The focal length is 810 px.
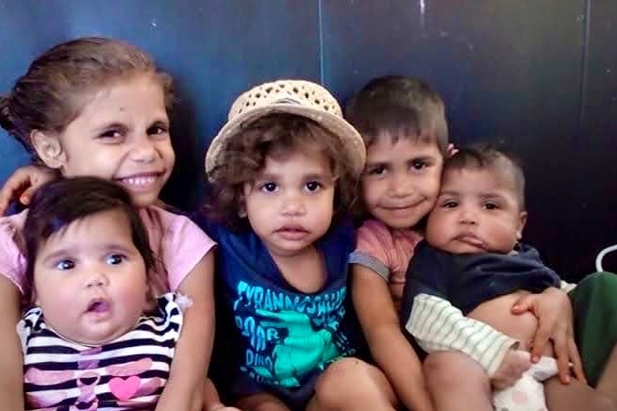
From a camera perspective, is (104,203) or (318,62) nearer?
(104,203)

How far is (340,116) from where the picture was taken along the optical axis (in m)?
1.26

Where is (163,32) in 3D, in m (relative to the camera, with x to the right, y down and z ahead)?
(-0.25, -0.30, 1.42)

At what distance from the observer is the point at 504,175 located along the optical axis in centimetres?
130

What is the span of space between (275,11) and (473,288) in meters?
0.61

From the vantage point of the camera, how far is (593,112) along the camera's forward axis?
1.60 m

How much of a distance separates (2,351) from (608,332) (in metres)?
0.87

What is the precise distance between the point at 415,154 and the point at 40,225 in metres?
0.60

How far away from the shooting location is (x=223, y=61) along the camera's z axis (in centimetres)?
145

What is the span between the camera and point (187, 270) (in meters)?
1.24

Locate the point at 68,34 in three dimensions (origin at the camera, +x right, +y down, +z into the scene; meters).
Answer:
(-0.41, -0.29, 1.40)

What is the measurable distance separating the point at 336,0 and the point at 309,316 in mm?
592

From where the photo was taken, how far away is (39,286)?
109 cm

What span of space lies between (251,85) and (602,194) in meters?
0.74

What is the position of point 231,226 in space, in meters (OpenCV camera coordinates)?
(-0.12, 0.03, 1.31)

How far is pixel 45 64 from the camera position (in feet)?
4.07

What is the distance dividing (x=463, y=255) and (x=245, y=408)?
1.37ft

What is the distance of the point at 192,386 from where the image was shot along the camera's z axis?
3.79 feet

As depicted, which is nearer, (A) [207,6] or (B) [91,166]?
(B) [91,166]

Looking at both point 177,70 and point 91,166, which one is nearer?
point 91,166

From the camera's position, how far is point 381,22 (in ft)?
4.95
